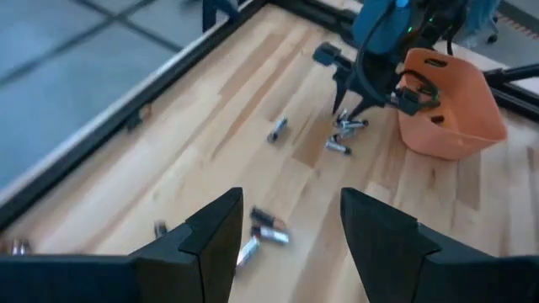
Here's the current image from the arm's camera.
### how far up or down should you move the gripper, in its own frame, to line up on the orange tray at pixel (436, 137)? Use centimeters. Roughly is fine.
It's 7 cm down.

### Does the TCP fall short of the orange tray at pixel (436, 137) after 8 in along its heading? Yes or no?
Yes

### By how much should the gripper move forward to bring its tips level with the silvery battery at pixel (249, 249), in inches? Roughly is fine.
About 7 in.

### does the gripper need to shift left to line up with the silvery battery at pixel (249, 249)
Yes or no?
Yes

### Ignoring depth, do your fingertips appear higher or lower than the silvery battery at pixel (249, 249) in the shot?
The fingertips are higher in the shot.

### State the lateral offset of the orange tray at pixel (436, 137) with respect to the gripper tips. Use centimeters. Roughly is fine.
Roughly 25 cm to the right.

